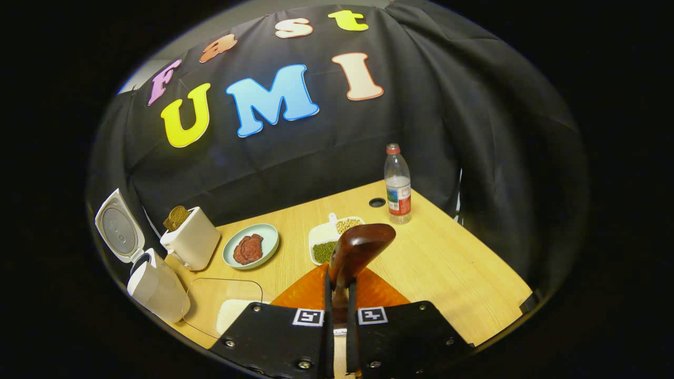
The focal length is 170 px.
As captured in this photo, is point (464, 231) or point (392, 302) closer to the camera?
point (392, 302)

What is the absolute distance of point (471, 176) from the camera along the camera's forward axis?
1.754ft

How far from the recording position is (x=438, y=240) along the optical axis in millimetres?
341

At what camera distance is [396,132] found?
2.243 feet

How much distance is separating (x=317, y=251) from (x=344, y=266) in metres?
0.340

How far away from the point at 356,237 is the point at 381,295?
0.172 ft

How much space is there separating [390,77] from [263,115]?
0.582 meters

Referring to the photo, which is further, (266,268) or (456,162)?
(456,162)

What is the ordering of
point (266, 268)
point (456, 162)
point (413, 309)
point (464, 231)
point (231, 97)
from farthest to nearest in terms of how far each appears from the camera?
point (456, 162), point (231, 97), point (266, 268), point (464, 231), point (413, 309)

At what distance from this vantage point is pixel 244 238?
50.3 centimetres

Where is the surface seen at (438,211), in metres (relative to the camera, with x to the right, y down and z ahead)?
(0.295, 0.062, 0.436)

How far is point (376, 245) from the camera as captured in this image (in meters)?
0.080

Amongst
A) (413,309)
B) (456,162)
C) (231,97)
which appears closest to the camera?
(413,309)

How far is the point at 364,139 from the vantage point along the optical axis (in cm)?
68.1

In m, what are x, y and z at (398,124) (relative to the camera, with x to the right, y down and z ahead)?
(0.271, -0.347, 0.670)

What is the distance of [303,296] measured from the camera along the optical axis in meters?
0.086

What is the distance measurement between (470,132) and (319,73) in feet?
2.152

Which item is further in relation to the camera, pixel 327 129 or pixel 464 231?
pixel 327 129

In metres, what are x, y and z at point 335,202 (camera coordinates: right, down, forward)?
(-0.012, 0.041, 0.634)

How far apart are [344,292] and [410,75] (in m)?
0.862

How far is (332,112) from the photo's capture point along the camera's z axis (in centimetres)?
61.6

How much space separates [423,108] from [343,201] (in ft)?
1.906

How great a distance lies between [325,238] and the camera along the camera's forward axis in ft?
1.468
